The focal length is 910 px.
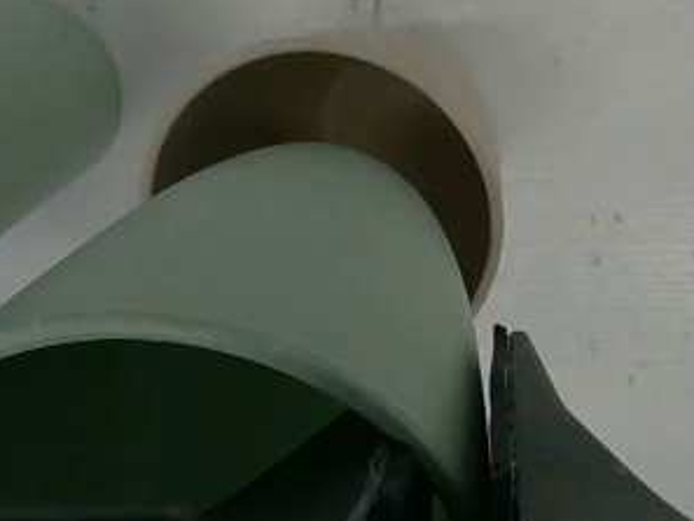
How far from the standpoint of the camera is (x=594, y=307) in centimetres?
30.2

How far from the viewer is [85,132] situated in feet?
0.959

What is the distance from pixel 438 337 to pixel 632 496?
0.154ft

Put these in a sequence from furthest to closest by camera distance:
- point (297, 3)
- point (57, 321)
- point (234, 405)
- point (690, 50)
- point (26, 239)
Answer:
point (26, 239) → point (297, 3) → point (690, 50) → point (234, 405) → point (57, 321)

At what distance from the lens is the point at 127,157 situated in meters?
0.323

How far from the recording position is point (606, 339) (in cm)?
30.5

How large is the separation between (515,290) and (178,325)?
0.719ft

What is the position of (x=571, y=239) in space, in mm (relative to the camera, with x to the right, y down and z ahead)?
(75, -7, 296)

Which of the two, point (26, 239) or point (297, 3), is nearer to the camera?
point (297, 3)

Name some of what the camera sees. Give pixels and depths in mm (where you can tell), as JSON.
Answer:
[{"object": "tan cup", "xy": [323, 103]}, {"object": "green cup", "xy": [218, 290], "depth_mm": 106}]

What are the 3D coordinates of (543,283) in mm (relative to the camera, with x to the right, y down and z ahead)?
(66, 8, 303)

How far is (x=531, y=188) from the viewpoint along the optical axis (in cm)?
29.4

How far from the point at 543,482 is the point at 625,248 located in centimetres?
22.3

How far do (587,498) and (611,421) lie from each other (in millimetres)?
248

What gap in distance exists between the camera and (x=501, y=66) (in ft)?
0.928

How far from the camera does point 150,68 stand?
12.20 inches

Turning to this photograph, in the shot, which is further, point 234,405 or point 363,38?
point 363,38

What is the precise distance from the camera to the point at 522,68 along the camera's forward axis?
0.924ft
